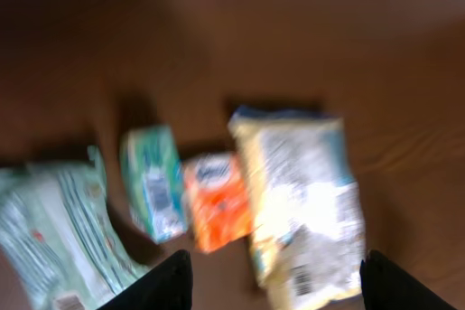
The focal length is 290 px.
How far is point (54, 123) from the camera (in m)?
0.20
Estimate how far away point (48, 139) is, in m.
0.20
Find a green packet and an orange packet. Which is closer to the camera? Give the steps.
Green packet: at (149, 155), depth ≈ 19.3 cm
Orange packet: at (213, 176), depth ≈ 24.5 cm
Comparison: 19.3 < 24.5
Closer to the camera: green packet
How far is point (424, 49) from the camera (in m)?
0.52
